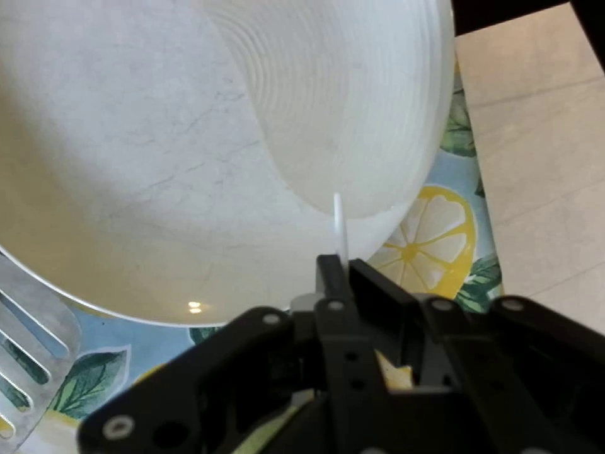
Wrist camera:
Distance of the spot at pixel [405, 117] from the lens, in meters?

0.222

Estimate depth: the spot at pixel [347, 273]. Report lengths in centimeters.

16.7

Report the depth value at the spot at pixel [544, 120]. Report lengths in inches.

45.8

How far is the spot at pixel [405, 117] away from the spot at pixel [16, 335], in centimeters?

20.3

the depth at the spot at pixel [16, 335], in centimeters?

19.6

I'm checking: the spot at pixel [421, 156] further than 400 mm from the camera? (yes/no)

No

